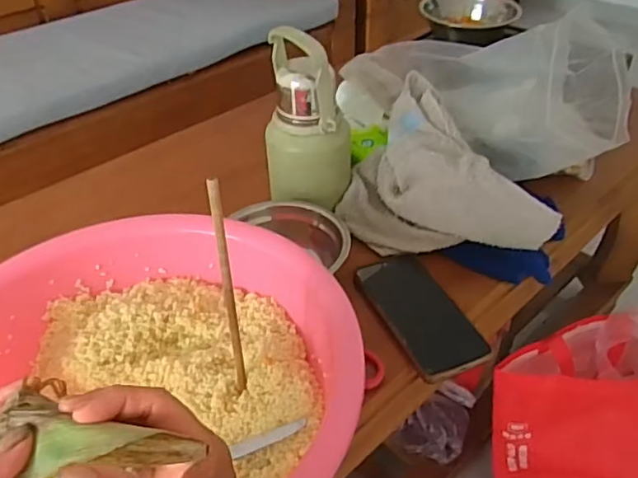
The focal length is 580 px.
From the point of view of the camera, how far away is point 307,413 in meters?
0.456

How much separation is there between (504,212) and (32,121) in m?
0.902

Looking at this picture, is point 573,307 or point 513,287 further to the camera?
point 573,307

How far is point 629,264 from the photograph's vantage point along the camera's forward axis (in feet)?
3.640

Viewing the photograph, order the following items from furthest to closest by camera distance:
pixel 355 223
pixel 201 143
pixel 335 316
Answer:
1. pixel 201 143
2. pixel 355 223
3. pixel 335 316

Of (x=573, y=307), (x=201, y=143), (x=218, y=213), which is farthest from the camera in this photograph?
(x=573, y=307)

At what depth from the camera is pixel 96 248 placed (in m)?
0.563

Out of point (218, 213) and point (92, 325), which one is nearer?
point (218, 213)

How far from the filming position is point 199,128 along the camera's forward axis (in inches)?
36.69

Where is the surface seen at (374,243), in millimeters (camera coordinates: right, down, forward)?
(67, 5, 699)

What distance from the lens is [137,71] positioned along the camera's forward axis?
4.117 ft

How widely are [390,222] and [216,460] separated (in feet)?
1.461

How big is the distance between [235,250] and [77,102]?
0.763 meters

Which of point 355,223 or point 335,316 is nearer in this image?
point 335,316

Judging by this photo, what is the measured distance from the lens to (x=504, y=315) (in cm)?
64.5

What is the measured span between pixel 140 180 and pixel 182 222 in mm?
317

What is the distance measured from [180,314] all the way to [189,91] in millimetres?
821

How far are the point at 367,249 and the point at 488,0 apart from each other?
1.945ft

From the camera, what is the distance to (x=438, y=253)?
0.674m

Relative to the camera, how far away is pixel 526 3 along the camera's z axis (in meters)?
2.445

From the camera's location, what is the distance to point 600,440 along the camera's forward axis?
76.3 cm

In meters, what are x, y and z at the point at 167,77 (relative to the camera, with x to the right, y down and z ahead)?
(-0.328, -0.351, 1.265)

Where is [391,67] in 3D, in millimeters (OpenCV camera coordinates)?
(106, -249, 845)
